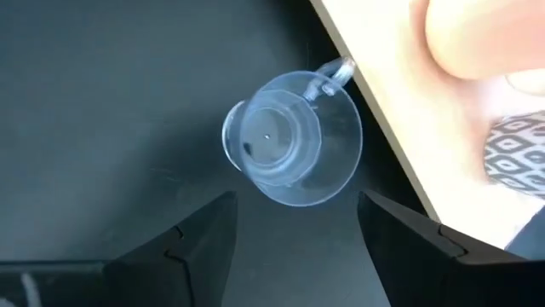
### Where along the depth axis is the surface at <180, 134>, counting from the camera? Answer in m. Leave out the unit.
0.213

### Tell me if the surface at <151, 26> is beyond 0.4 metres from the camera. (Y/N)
N.

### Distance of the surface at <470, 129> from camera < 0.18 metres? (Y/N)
N.

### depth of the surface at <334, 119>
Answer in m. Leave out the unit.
0.186

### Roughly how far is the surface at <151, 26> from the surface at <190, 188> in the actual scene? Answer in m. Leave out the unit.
0.123

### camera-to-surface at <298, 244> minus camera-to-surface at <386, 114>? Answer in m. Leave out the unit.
0.038

